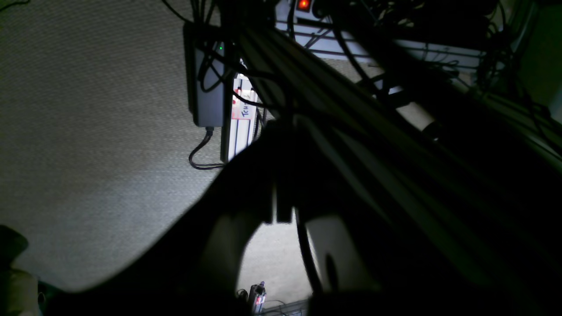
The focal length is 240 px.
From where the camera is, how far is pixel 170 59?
535mm

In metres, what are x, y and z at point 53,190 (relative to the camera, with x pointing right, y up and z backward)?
(-0.634, -0.082, -0.641)

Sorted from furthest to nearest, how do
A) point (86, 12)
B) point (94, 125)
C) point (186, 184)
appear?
point (186, 184) → point (94, 125) → point (86, 12)

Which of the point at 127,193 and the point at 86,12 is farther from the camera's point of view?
the point at 127,193

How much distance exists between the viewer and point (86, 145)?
0.60 metres

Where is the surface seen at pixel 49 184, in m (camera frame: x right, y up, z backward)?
(-0.634, -0.064, -0.630)

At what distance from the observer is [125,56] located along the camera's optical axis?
0.51 m

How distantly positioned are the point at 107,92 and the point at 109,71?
0.05 meters

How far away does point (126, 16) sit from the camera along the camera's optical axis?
472 mm

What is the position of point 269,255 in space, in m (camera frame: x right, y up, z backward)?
(-0.070, -0.408, -1.024)

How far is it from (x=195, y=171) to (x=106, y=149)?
22.9cm

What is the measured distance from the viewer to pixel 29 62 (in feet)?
1.57

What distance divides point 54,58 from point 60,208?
0.43m

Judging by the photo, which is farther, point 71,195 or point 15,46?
point 71,195

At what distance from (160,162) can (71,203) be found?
28.6 cm

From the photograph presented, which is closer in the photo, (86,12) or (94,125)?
(86,12)

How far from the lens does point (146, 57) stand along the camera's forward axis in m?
0.52

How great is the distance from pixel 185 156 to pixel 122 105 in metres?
0.20

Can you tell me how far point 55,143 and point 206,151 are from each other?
35.5cm

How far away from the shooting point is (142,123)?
60.1 cm

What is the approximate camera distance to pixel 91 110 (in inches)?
21.93

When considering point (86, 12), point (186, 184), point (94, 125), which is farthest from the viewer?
point (186, 184)

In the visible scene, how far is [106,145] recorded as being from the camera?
61.0cm
